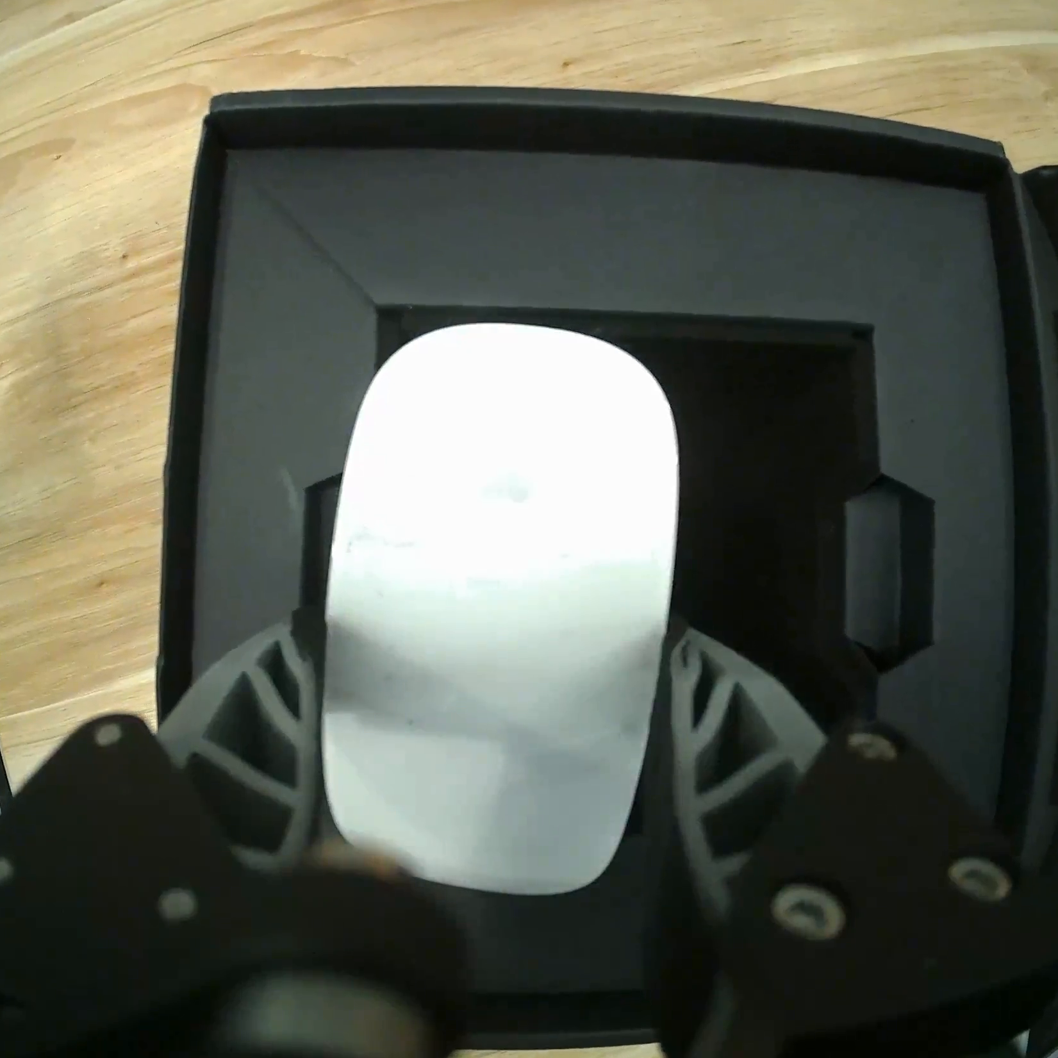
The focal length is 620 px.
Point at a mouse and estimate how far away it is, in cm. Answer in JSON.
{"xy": [497, 584], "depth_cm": 9.9}
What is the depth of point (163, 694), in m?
0.131
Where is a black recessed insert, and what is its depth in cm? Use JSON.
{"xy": [298, 248], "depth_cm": 14.7}
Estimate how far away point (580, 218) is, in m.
0.149
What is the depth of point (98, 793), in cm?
6.1
